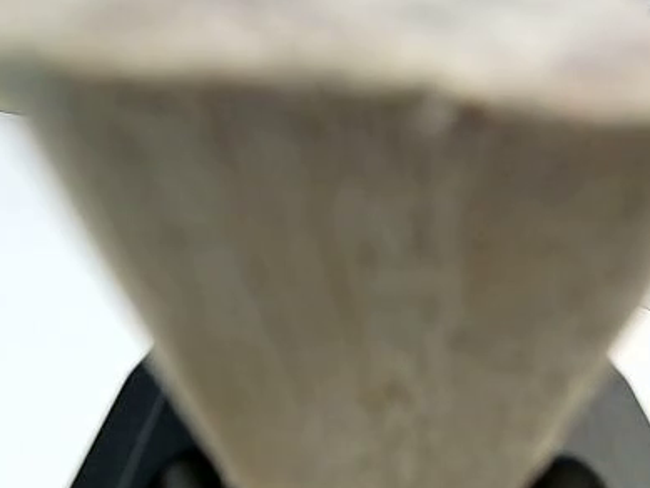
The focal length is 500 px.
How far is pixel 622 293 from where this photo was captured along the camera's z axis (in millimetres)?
44

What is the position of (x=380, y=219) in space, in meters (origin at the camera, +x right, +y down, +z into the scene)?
(0.005, -0.002, 0.042)

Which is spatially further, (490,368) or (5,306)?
(5,306)

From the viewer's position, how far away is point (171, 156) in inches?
1.62

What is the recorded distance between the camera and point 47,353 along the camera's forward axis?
0.959 ft

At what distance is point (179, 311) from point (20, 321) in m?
0.303

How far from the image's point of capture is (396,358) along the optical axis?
0.158 ft

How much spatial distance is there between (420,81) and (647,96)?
0.018m

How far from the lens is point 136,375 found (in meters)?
0.069

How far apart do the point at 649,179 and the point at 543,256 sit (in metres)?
0.010

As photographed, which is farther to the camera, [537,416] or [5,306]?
[5,306]

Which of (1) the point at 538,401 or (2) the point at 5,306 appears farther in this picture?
(2) the point at 5,306

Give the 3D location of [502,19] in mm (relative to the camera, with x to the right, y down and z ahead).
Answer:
(15, -19, 40)

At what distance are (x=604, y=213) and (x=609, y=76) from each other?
0.011m

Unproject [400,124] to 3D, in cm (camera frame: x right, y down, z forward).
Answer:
(0.6, -0.9, 3.8)

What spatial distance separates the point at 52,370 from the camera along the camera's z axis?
284 mm

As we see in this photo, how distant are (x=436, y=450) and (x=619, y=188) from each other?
0.032 meters

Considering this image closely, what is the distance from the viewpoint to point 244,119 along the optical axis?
4.0cm

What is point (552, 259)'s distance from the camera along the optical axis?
1.66 inches

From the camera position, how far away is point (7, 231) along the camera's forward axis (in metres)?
0.361

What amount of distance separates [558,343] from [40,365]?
0.298m
